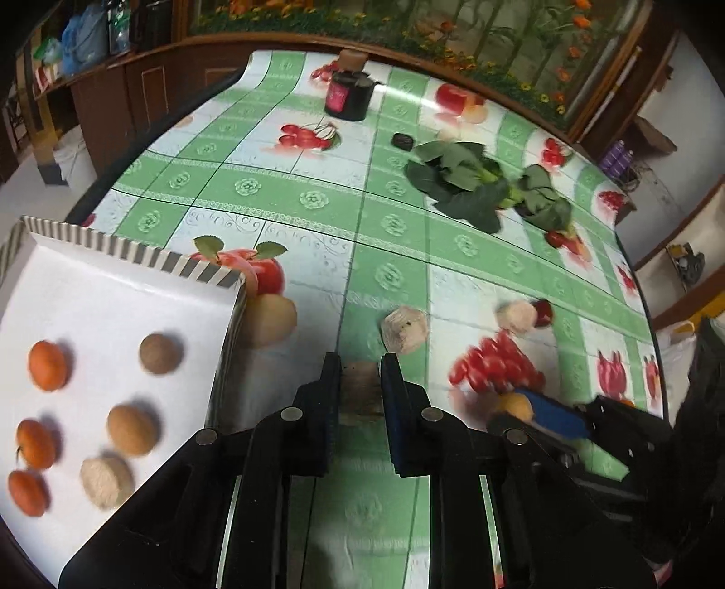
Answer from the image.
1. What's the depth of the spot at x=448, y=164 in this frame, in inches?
9.4 in
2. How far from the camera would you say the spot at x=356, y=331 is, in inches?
6.7 in
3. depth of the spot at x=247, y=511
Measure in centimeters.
4.2 cm
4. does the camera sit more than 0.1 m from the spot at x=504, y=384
yes
